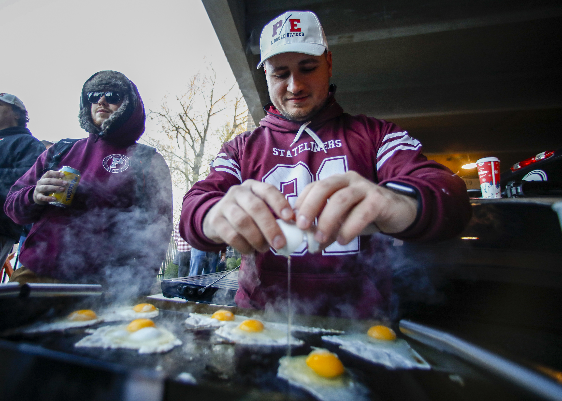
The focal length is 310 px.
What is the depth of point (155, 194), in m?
1.16
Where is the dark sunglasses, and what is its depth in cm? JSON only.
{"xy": [108, 95], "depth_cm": 114.8}
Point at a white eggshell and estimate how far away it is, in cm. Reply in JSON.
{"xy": [290, 237], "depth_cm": 50.1}
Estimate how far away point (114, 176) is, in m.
1.11
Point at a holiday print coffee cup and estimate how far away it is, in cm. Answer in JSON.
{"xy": [489, 177], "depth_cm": 104.8}
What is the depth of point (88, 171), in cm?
109.6
